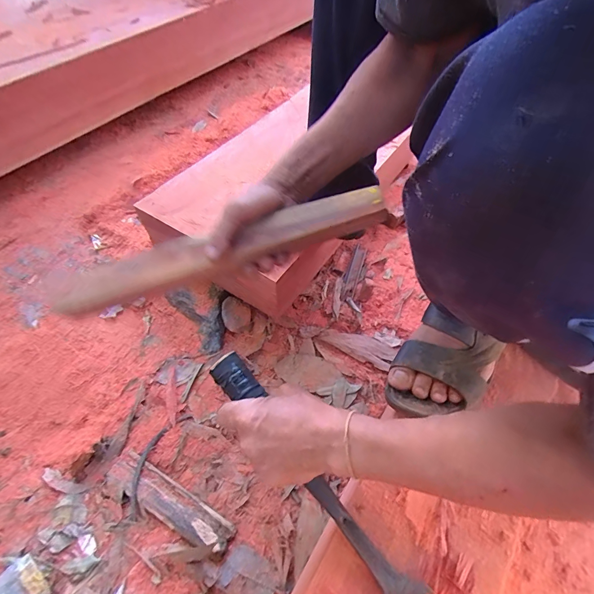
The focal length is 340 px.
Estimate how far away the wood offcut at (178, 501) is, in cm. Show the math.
Edges: (113, 464), (227, 543)
Actual span ≈ 21.9 cm
Apparent span = √((227 − 113)² + (543 − 464)²) = 139 px
Depth = focal length × actual span / apparent span = 340 × 21.9 / 139 = 53.6 cm
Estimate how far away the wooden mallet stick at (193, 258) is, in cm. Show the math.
Edges: (49, 299), (383, 206)
Actual span ≈ 39.5 cm
Apparent span = √((383 − 49)² + (299 − 206)²) = 347 px
Depth = focal length × actual span / apparent span = 340 × 39.5 / 347 = 38.7 cm
